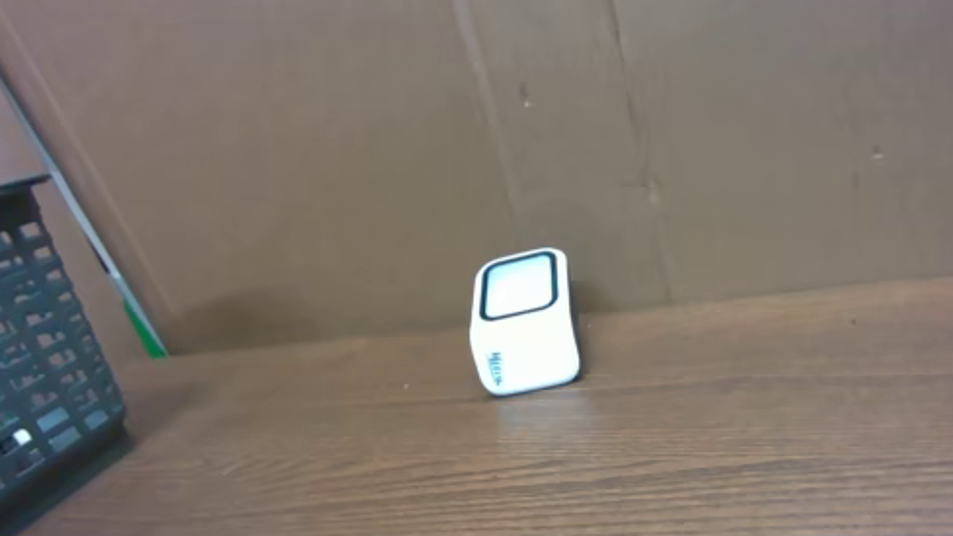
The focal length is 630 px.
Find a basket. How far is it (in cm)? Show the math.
Pixel: (28, 396)
Edge pixels: (30, 178), (30, 497)
Apparent size = 497 - 178 = 319 px
Actual size ≈ 29.7 cm
Distance from the camera = focal length × actual size / apparent size = 630 × 29.7 / 319 = 58.7 cm
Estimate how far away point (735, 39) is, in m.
0.511
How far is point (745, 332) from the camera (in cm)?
54.7
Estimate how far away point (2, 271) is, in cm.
56.3
